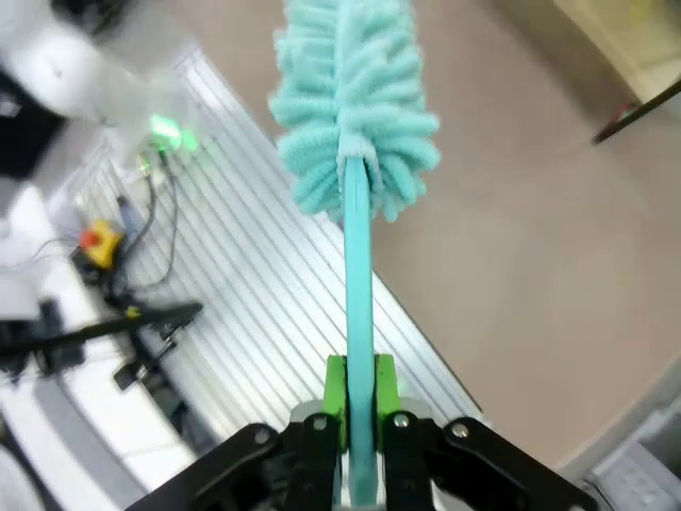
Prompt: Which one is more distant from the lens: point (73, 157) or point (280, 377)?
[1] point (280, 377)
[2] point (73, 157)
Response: 2

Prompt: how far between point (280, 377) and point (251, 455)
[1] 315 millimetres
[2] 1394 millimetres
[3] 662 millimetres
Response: 3

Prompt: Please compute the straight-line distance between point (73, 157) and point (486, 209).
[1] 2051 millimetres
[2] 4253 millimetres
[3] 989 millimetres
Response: 1

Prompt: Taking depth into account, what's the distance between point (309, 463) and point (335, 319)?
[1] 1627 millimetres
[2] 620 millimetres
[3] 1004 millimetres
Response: 2

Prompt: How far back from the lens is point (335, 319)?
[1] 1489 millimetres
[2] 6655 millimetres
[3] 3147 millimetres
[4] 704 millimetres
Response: 4

